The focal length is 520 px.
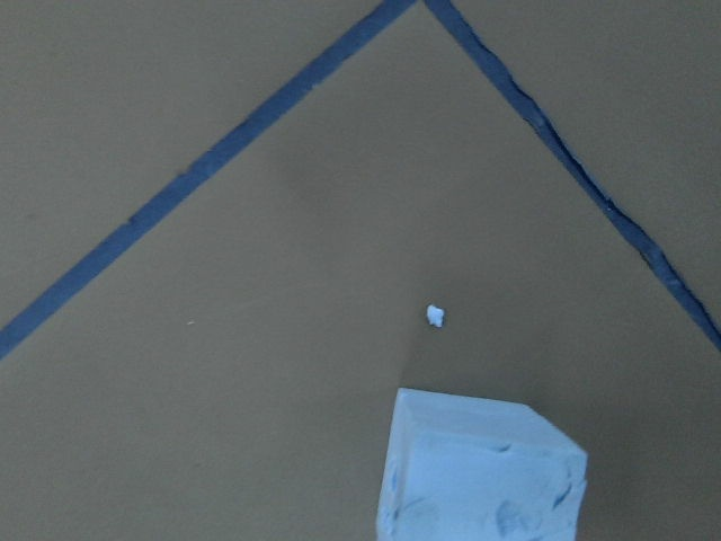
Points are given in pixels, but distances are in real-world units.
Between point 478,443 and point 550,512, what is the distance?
0.03 meters

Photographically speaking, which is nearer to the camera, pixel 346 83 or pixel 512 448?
pixel 512 448

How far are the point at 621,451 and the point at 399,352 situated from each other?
0.372 ft

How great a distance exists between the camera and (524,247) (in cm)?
24.0

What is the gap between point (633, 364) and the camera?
0.795 ft

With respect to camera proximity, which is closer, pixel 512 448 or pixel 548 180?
pixel 512 448

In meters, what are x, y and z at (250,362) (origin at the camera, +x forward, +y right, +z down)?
(0.236, -0.050, 0.040)

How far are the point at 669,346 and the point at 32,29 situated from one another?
0.32 metres

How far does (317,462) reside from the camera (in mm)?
238

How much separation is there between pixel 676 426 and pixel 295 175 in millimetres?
211

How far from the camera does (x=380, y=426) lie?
0.783ft

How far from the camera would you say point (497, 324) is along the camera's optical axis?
240 mm

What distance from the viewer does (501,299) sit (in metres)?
0.24

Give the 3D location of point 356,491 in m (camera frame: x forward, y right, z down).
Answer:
(0.239, -0.002, 0.099)

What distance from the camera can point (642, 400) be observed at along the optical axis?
0.796 ft

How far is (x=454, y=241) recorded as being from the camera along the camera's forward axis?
0.783 ft

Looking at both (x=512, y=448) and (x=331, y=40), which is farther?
(x=331, y=40)

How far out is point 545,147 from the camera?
24.0 centimetres

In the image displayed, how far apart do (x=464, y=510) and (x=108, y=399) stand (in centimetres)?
16.1

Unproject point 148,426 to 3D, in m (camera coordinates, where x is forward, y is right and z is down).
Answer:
(0.235, -0.095, 0.069)

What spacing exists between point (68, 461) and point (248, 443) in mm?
80
